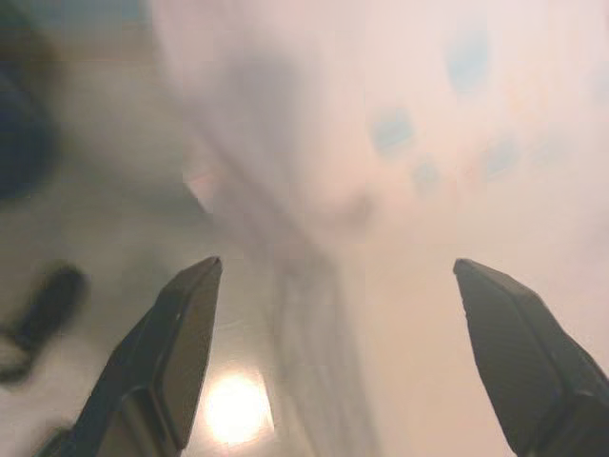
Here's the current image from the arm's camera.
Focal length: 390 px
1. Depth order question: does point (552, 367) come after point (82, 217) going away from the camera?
No
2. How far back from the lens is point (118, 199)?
83.2 cm
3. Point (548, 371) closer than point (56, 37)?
Yes
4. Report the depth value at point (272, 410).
68.0 cm
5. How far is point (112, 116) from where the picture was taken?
84.2 cm
